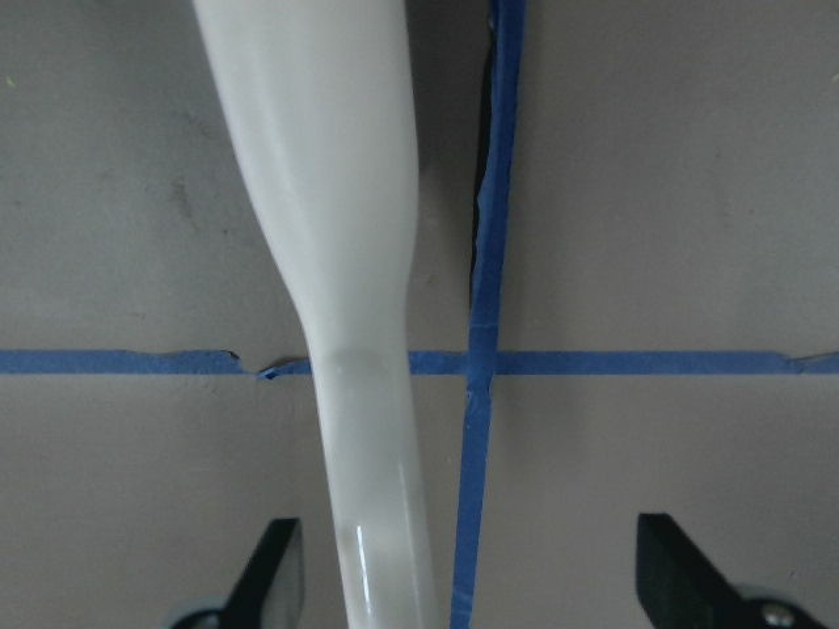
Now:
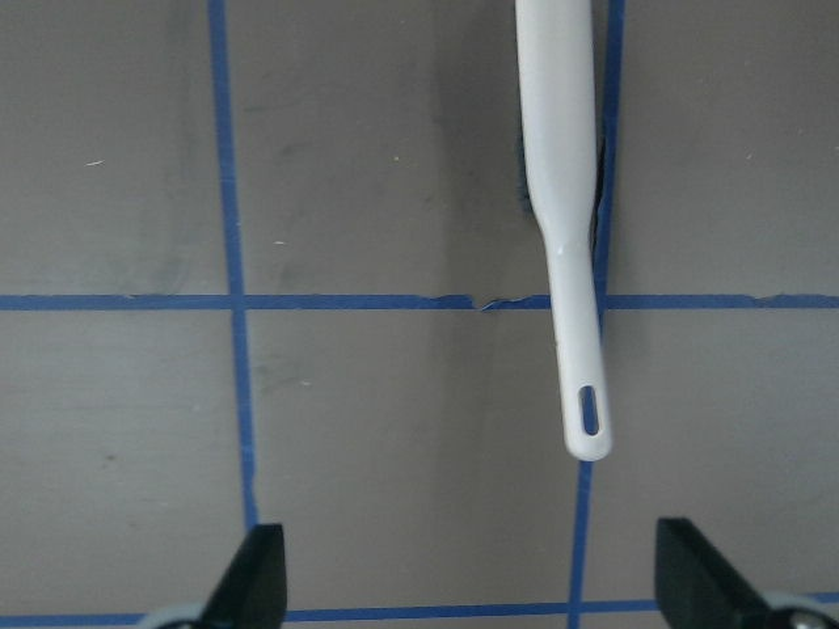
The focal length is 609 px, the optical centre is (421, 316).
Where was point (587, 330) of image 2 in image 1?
[391, 528]
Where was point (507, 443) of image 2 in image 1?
[338, 557]
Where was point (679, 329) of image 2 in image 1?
[637, 406]
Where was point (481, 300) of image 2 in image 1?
[257, 360]
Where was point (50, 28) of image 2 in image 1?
out of view
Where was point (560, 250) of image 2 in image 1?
[330, 351]
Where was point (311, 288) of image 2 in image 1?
out of view
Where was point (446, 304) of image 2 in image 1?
[190, 366]
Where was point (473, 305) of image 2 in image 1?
[243, 368]
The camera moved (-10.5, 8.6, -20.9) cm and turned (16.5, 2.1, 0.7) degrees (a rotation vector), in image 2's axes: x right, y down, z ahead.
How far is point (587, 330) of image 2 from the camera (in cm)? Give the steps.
In image 1: (391, 528)
Lens distortion: small
Corrected for the turn = (391, 528) rotated by (-16.5, -2.1, -0.7) degrees = (366, 755)
Shift in y = 755 - 330 = 425 px
Pixels from centre = 755 - 316 = 439 px
Depth = (focal length * move down - pixels from centre * move ahead) / shift = (609 * 8.6 - 439 * (-20.9)) / 425 = (5237.4 - (-9175.1)) / 425 = 14412.5 / 425 = 33.9 cm
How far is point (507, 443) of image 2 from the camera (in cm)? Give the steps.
In image 1: (338, 557)
Lens distortion: small
Corrected for the turn = (338, 557) rotated by (-16.5, -2.1, -0.7) degrees = (302, 797)
Shift in y = 797 - 443 = 354 px
Pixels from centre = 797 - 316 = 481 px
Depth = (focal length * move down - pixels from centre * move ahead) / shift = (609 * 8.6 - 481 * (-20.9)) / 354 = (5237.4 - (-10052.9)) / 354 = 15290.3 / 354 = 43.2 cm
